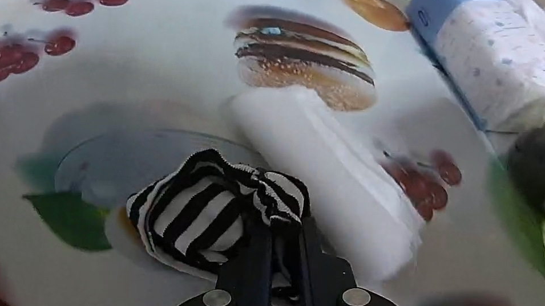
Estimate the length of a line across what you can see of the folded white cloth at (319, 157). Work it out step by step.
Actual span: about 10.2 cm
Edge pixels: (264, 88), (405, 265)
Span in pixels = sqrt((405 - 264)^2 + (265 - 88)^2) = 226 px
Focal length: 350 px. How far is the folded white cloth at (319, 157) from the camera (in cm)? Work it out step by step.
Depth = focal length * actual span / span in pixels = 350 * 10.2 / 226 = 15.8 cm
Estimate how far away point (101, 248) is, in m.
0.117
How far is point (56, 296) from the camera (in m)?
0.100
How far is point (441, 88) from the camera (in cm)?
24.7
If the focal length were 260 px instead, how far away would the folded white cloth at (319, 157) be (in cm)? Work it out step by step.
Depth = focal length * actual span / span in pixels = 260 * 10.2 / 226 = 11.7 cm
